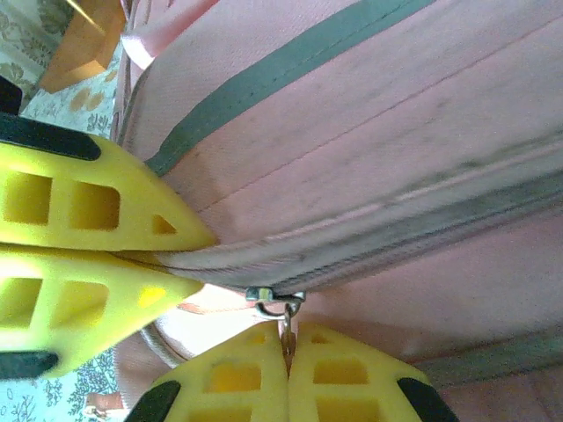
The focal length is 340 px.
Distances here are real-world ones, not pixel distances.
Q1. What's the spatial distance between the point at [273, 339] and the point at [375, 353]?
A1. About 2.3 cm

Q2. Could you estimate how far the point at [318, 200] is from the camera?
A2. About 8.5 cm

Q3. How far does the camera sit from the point at [375, 353]?
A3. About 7.2 cm

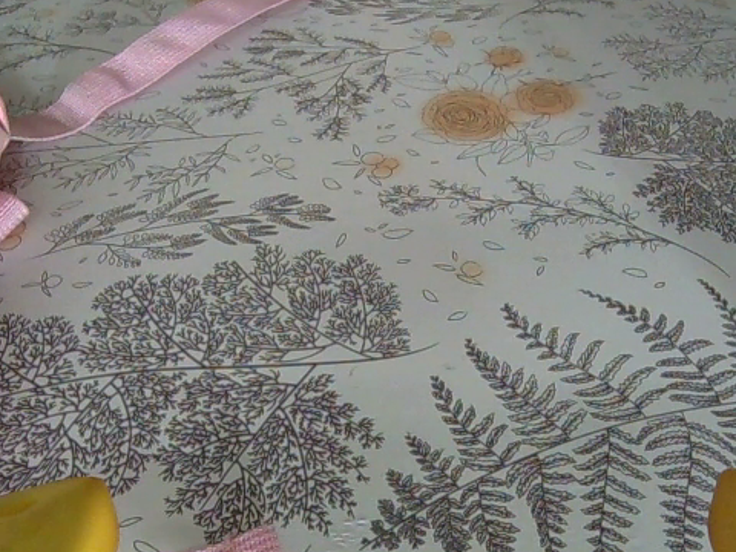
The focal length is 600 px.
Q4. What's the spatial distance between the point at [630, 502] and the point at [241, 20]?
A4. About 28.9 cm

Q5. Could you estimate how far the point at [241, 20] is from the camera?
A5. About 31.9 cm

Q6. How far does the camera sit from the point at [630, 502]?
A6. About 15.8 cm

